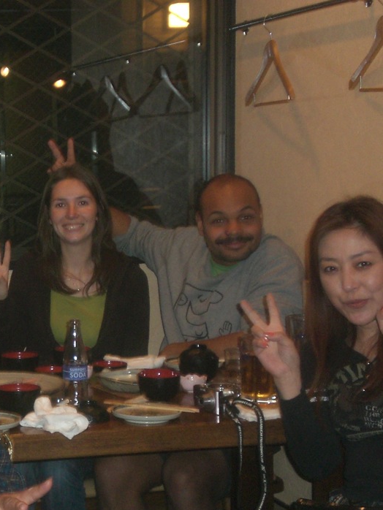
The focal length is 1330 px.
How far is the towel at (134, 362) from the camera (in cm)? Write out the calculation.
Edge pixels: (104, 359), (165, 359)
Physical size ≈ 15.9 cm
Size in the image = 165 - 104 = 61 px
Distance = focal length × physical size / size in the image = 1330 × 15.9 / 61 = 346.7 cm
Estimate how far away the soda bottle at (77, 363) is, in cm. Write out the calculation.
Edge pixels: (75, 319), (75, 406)
Physical size ≈ 20.1 cm
Size in the image = 406 - 319 = 87 px
Distance = focal length × physical size / size in the image = 1330 × 20.1 / 87 = 307.3 cm
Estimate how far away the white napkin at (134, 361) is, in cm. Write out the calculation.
Edge pixels: (104, 359), (165, 359)
Physical size ≈ 16.0 cm
Size in the image = 165 - 104 = 61 px
Distance = focal length × physical size / size in the image = 1330 × 16.0 / 61 = 348.9 cm
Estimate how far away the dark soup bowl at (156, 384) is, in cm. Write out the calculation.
Edge pixels: (138, 384), (180, 384)
Physical size ≈ 9.7 cm
Size in the image = 180 - 138 = 42 px
Distance = focal length × physical size / size in the image = 1330 × 9.7 / 42 = 307.2 cm
